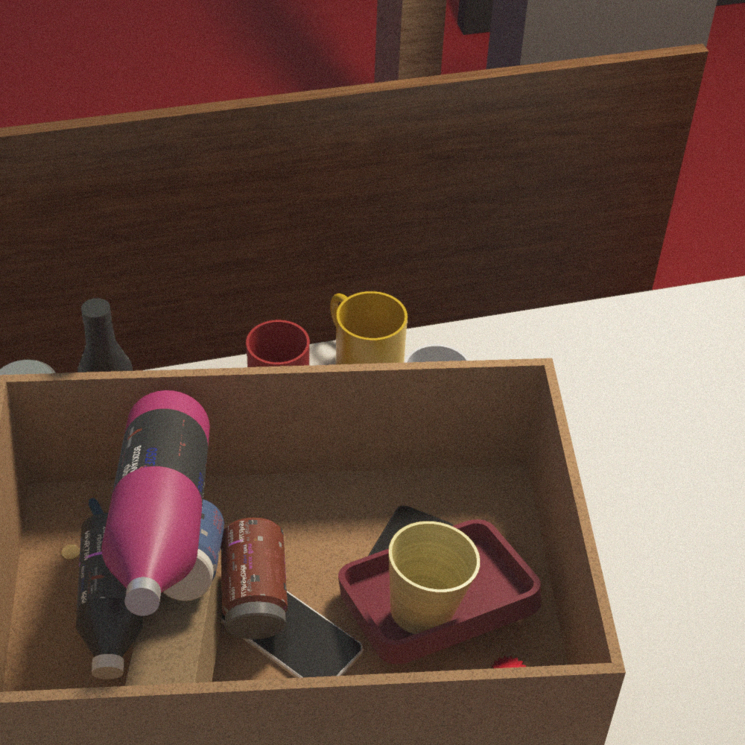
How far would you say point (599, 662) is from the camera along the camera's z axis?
4.294ft

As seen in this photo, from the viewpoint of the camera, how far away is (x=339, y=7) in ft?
12.990

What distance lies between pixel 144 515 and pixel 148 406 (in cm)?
20.9

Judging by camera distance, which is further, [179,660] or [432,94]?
[432,94]

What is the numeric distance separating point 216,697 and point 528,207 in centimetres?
107.2

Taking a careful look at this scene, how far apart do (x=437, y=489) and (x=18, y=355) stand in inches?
29.36

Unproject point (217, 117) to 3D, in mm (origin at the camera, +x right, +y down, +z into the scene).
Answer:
(-204, -335, 1830)

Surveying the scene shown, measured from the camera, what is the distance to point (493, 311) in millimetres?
2225

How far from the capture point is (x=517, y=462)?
163.8 centimetres

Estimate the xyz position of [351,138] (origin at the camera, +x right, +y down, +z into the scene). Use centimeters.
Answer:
(-2.9, -32.1, 191.0)

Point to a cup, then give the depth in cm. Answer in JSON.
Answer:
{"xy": [429, 568], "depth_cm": 144.5}

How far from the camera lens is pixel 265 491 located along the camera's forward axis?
1602mm

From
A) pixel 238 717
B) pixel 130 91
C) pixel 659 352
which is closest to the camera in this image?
pixel 238 717

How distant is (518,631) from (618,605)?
4.64 inches

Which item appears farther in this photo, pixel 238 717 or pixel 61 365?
pixel 61 365

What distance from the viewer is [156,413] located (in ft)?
4.690

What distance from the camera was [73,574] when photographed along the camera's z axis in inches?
59.53

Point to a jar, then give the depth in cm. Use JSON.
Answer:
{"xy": [253, 578], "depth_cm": 142.1}

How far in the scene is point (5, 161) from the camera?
1795mm
